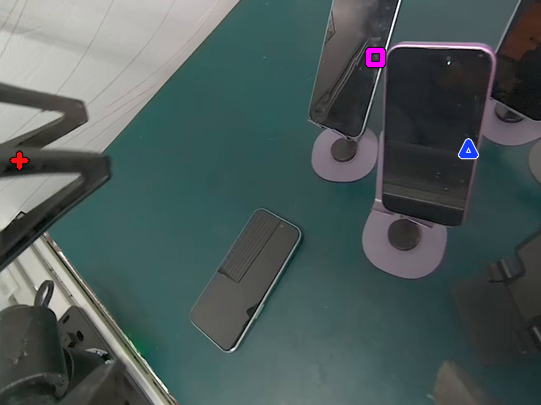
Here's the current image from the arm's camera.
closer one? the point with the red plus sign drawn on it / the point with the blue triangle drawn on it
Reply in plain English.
The point with the red plus sign drawn on it, I think.
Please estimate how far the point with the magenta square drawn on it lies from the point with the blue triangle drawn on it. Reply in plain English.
Somewhere around 133 mm.
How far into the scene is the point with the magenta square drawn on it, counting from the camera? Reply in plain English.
That's 336 mm.
